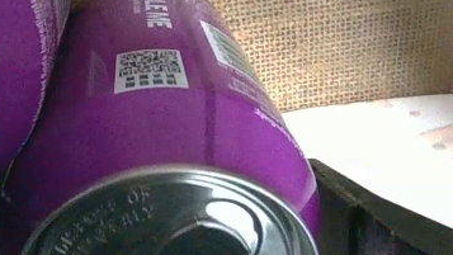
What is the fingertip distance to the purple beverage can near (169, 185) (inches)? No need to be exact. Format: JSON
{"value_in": 3}

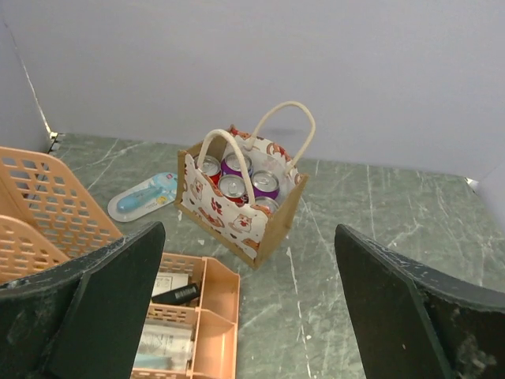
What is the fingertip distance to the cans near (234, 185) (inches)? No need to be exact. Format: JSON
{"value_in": 16}

